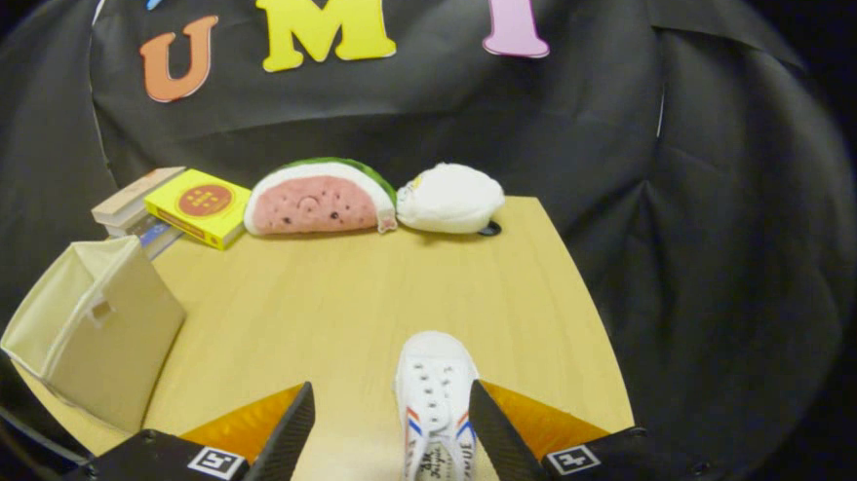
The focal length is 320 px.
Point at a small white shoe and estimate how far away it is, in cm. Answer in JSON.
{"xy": [436, 423], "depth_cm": 22.8}
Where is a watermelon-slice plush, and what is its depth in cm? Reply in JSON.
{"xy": [320, 200], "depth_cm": 54.4}
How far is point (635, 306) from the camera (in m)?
0.71
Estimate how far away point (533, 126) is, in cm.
70.6
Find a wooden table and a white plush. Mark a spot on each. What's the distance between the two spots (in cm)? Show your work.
Wooden table: at (350, 302), depth: about 43.7 cm
White plush: at (449, 198), depth: about 52.4 cm
Offset in the image plane: about 24.2 cm
Depth offset = 52.4 - 43.7 = 8.7 cm
Distance = sqrt(offset in the image plane^2 + depth offset^2) = sqrt(24.2^2 + 8.7^2) = 25.7 cm
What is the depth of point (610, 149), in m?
0.70
